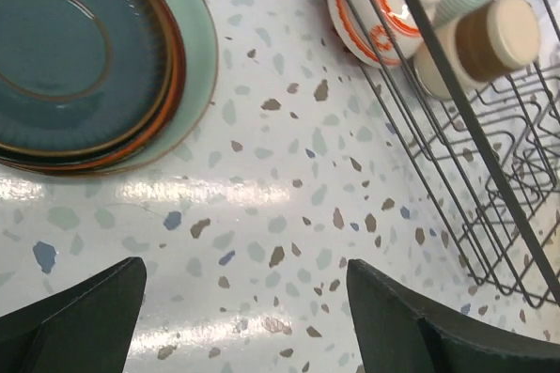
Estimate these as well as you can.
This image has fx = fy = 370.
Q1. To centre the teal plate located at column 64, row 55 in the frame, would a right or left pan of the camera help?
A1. left

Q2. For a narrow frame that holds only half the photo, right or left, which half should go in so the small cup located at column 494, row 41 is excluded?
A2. left

